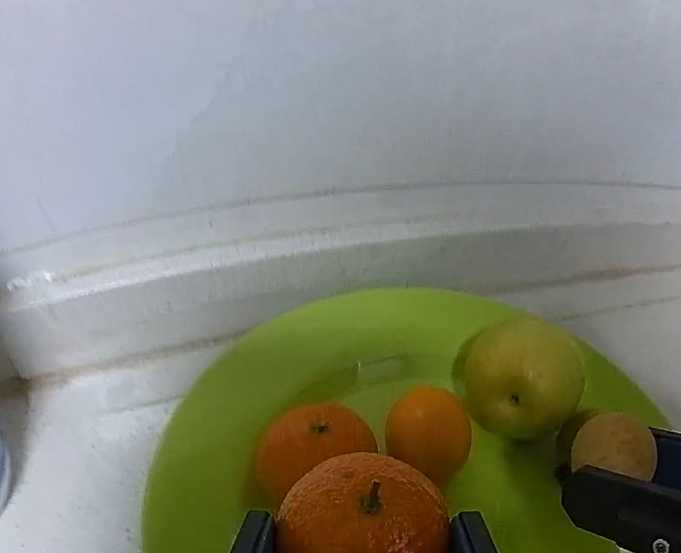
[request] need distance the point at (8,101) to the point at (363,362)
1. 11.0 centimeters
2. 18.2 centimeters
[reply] 2
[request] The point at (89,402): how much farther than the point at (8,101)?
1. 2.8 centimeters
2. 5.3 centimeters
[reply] 2
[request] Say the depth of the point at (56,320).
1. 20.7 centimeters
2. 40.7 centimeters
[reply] 1
